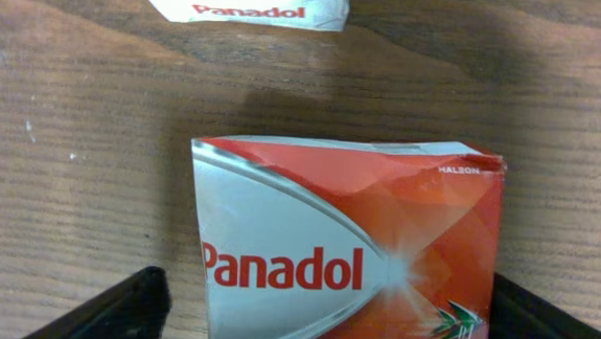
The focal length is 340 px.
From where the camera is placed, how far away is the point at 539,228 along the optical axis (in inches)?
4.03

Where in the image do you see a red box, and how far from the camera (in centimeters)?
(346,247), 7.1 centimeters

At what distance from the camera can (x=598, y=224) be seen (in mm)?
101

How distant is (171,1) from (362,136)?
6.3cm

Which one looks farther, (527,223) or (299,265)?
(527,223)

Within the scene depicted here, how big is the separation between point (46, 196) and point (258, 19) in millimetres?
89

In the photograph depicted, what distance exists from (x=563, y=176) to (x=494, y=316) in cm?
5.3

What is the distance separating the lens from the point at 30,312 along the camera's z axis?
0.11 metres

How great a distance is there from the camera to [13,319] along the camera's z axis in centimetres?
11.4

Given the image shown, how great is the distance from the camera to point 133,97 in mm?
107

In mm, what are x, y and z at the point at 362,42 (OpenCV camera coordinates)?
(19, -39, 102)

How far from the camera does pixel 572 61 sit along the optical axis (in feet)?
0.32

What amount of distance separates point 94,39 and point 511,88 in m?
0.13

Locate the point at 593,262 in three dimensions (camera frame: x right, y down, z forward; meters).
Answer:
(0.090, 0.028, 0.102)

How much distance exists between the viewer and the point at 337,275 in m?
0.07

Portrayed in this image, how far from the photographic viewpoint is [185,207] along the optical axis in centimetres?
10.8
